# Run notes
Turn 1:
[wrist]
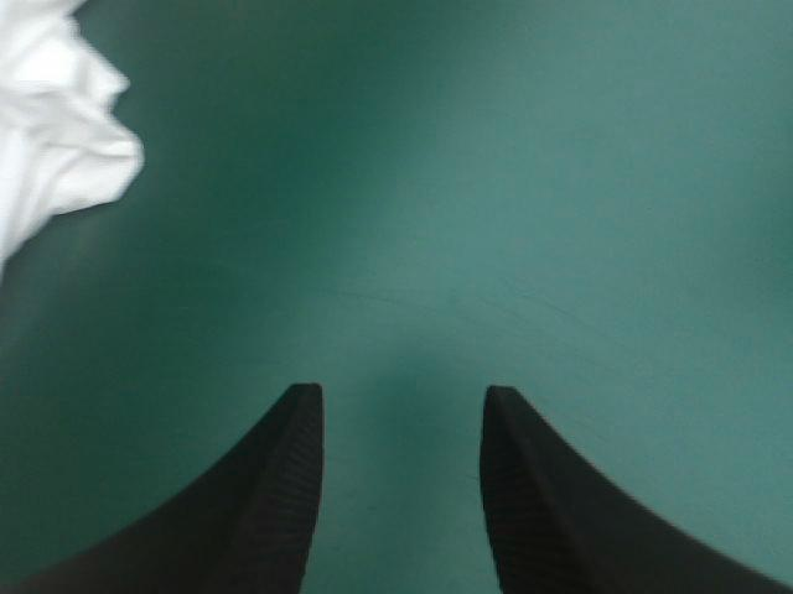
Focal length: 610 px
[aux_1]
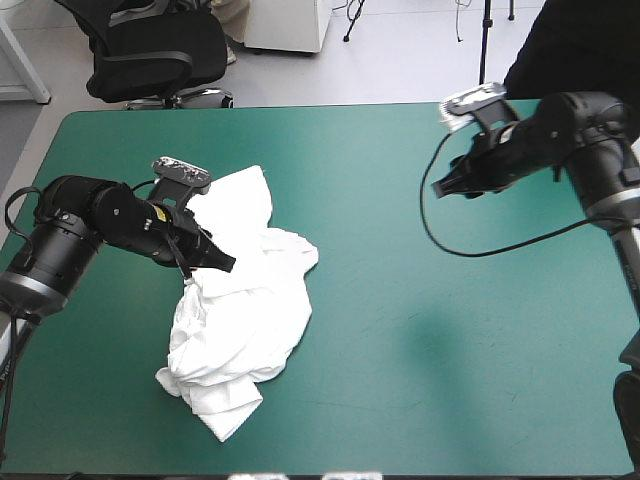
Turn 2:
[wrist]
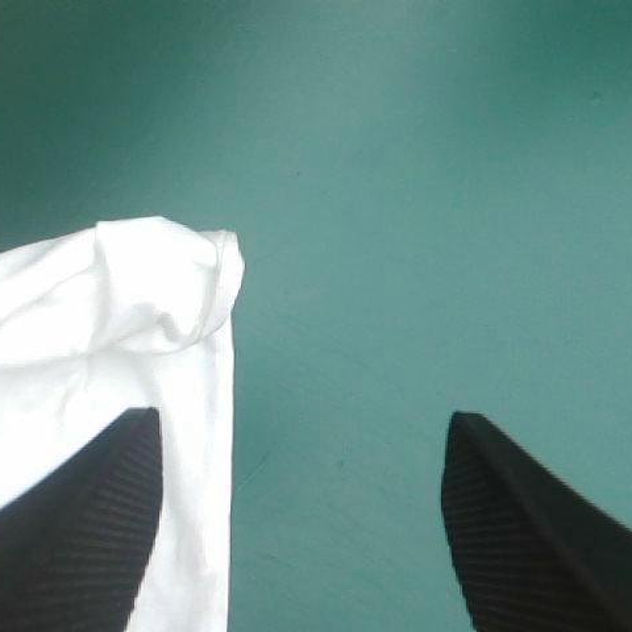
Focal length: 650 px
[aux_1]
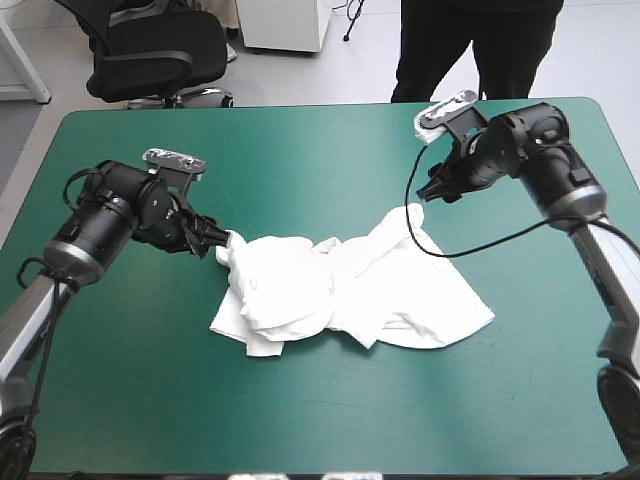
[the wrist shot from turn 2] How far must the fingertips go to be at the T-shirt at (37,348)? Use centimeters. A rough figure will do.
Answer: About 20 cm.
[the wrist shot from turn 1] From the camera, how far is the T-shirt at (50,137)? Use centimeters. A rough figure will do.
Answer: That's 35 cm.
